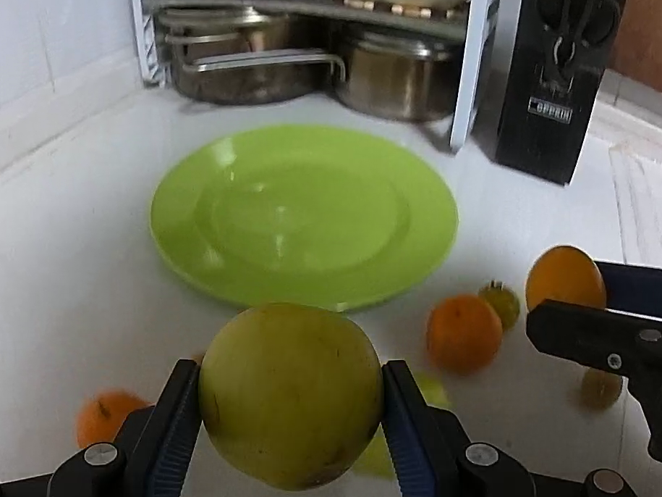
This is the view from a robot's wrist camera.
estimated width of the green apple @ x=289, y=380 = 4.4 cm
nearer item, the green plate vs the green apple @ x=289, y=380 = The green apple
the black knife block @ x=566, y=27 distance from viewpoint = 27.2 cm
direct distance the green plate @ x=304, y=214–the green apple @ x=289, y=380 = 23.6 cm
